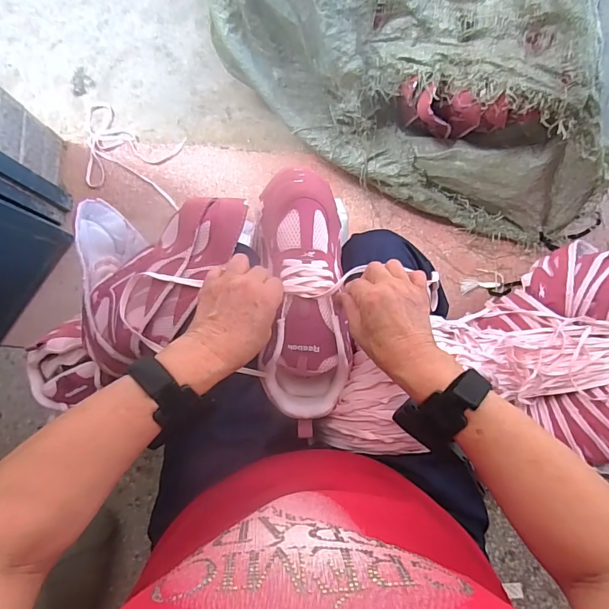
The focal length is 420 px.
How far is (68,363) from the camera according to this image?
60.6cm

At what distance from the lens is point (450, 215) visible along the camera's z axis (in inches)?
35.89

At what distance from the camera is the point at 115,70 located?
43.50 inches

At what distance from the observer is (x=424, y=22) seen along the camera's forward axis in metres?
0.790

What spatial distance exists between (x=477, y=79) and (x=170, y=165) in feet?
2.194

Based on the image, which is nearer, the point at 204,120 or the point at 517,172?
the point at 517,172

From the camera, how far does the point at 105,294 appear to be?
0.526 meters

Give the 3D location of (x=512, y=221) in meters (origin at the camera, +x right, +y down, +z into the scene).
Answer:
(0.462, -0.184, 0.931)

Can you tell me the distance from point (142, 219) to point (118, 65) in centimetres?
47.4

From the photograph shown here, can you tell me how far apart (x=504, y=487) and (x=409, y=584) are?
0.493 feet

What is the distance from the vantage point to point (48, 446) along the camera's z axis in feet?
0.915

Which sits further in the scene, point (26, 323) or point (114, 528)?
point (26, 323)

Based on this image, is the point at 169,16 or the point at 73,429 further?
the point at 169,16

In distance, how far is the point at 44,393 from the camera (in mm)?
595

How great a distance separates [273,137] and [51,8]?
2.596ft

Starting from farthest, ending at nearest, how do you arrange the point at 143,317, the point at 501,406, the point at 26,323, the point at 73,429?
the point at 26,323, the point at 143,317, the point at 501,406, the point at 73,429

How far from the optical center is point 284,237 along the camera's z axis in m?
0.461

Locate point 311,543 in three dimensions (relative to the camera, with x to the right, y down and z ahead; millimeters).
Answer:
(4, 129, 226)

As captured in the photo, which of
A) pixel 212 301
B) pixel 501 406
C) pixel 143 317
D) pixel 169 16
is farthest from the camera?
pixel 169 16

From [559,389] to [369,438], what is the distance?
0.490 m

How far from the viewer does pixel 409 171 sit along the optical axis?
87.1 centimetres

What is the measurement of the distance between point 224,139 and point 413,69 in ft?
1.551

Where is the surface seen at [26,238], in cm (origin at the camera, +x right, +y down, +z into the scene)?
(-55.3, -13.1, 83.3)
